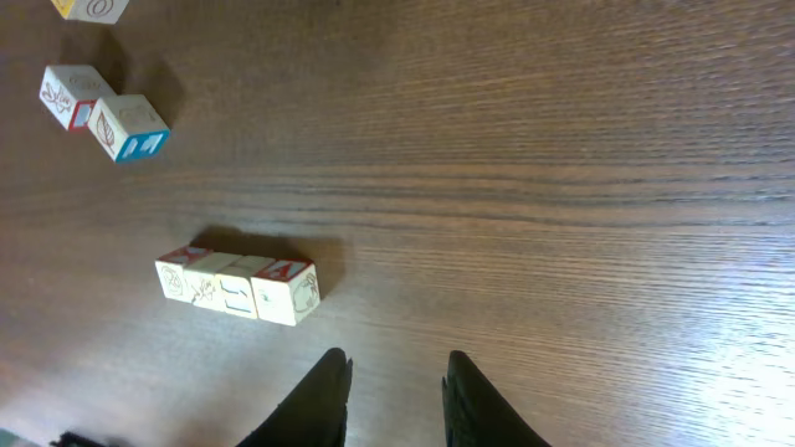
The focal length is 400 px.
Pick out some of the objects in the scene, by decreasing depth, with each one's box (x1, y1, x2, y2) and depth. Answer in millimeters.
- white toy block: [155, 246, 212, 302]; 283 mm
- white toy block: [184, 252, 242, 309]; 271 mm
- white toy block: [40, 66, 116, 130]; 265 mm
- white toy block: [207, 256, 276, 319]; 262 mm
- white toy block: [88, 94, 170, 163]; 255 mm
- white toy block: [251, 260, 320, 327]; 242 mm

